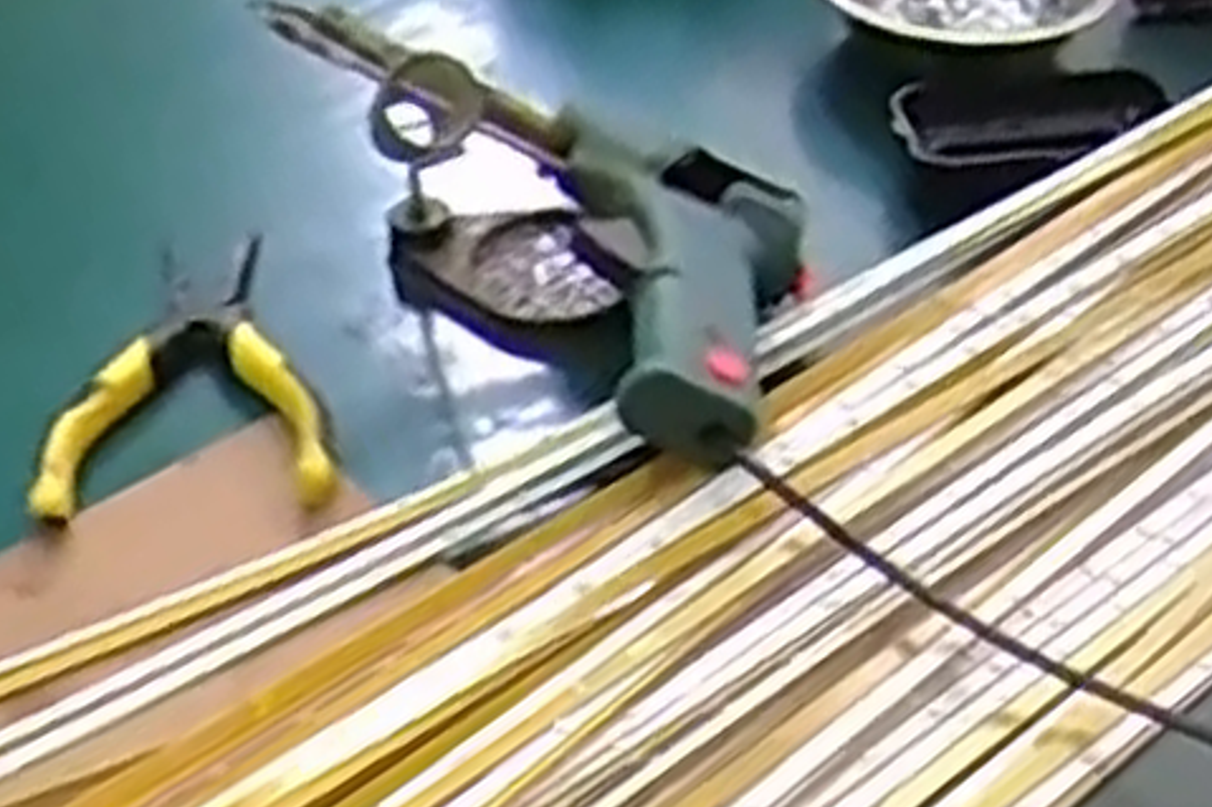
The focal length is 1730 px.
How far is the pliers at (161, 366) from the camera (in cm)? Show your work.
Edge pixels: (28, 486), (340, 485)
Physical span across the line of sight ≈ 10.1 cm
Span in pixels = √((340 − 28)² + (486 − 485)²) = 312 px
Depth = focal length × physical span / span in pixels = 1730 × 10.1 / 312 = 56.0 cm
